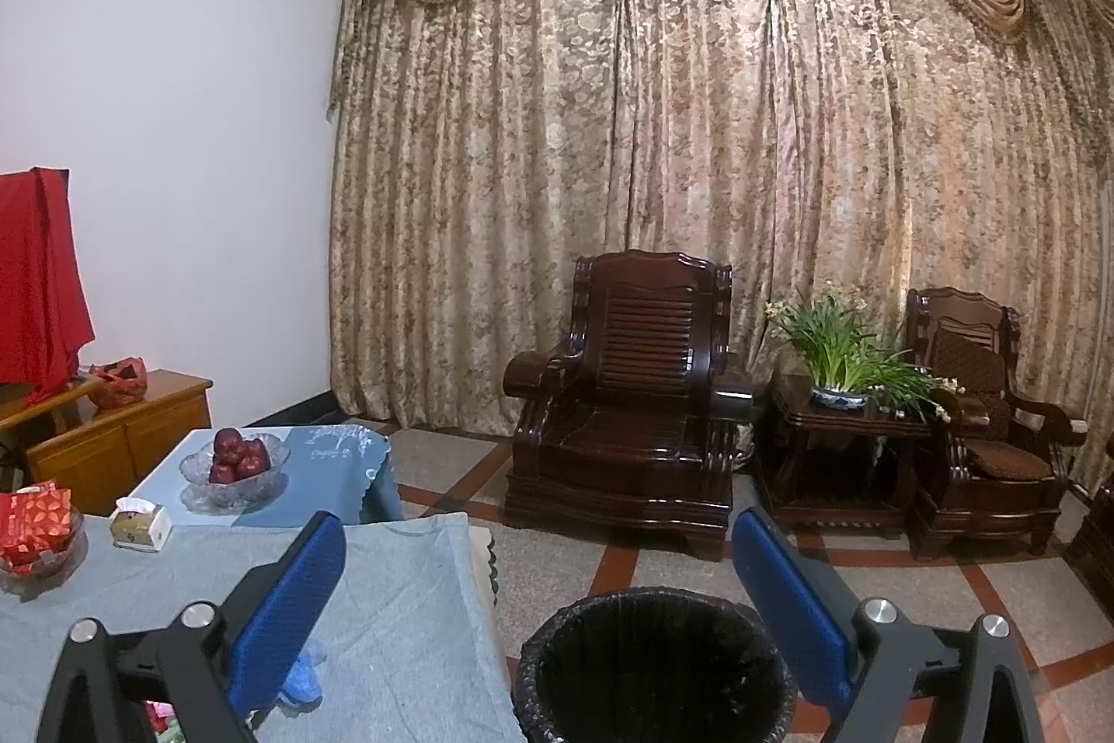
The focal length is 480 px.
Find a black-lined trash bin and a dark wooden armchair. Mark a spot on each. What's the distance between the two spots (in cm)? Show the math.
Black-lined trash bin: at (649, 696), depth ~ 61.0 cm
Dark wooden armchair: at (627, 430), depth ~ 177.8 cm
Difference in the image plane ~ 33.6 cm
Depth difference = 177.8 - 61.0 = 116.8 cm
Straight-line distance = sqrt(difference in the image plane**2 + depth difference**2) = sqrt(33.6**2 + 116.8**2) = 121.5 cm
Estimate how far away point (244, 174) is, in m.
1.948
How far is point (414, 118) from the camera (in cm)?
237.2
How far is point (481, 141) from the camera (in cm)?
231.8
